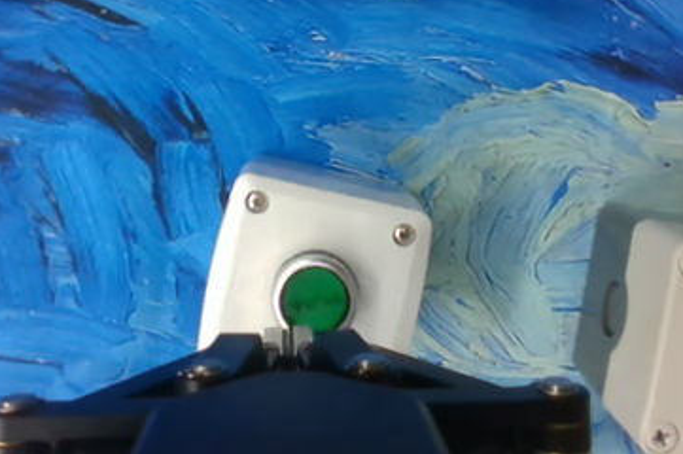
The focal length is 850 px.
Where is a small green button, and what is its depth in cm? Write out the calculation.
Pixel: (316, 301)
Edge pixels: (280, 299), (349, 299)
Size in pixels = 349 − 280 = 69 px
Real size ≈ 2.3 cm
Depth = focal length × real size ÷ size in pixels = 850 × 2.3 ÷ 69 = 28.3 cm
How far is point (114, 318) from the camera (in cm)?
37.2
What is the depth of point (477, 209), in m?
0.367
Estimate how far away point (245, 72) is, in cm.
36.5
